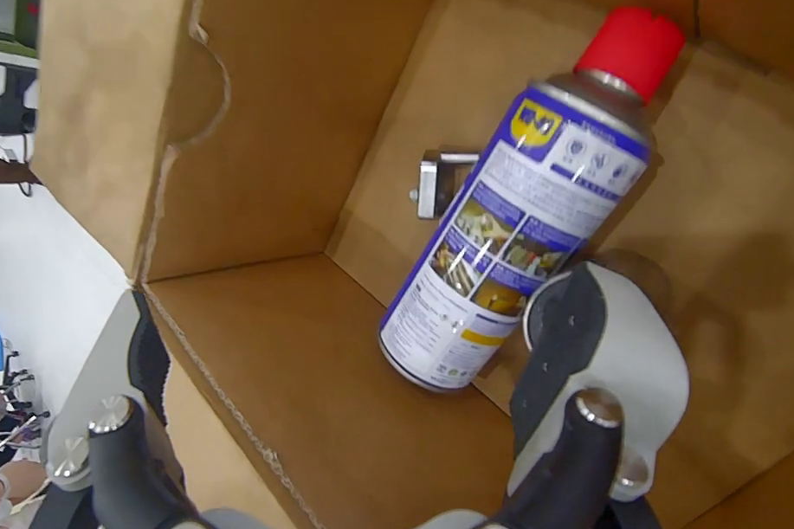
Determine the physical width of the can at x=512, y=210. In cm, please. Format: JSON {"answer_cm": 6.2}
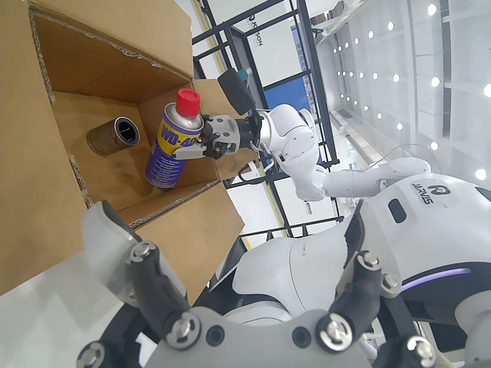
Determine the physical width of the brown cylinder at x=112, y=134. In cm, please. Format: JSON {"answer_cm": 4.9}
